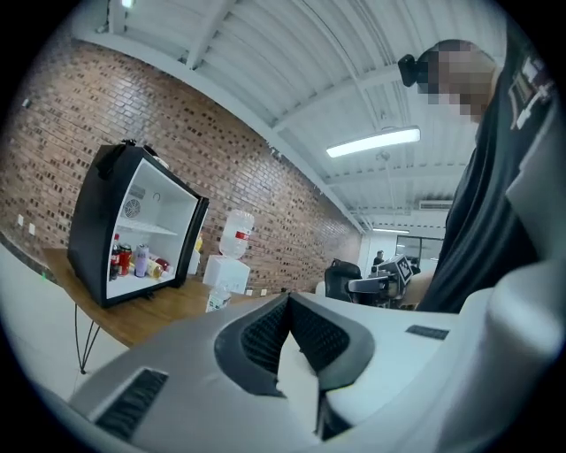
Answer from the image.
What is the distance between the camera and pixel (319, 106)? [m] 1.27 m
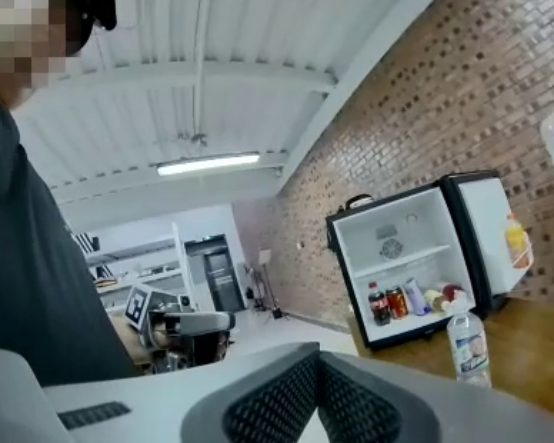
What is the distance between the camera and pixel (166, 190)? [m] 3.34 m
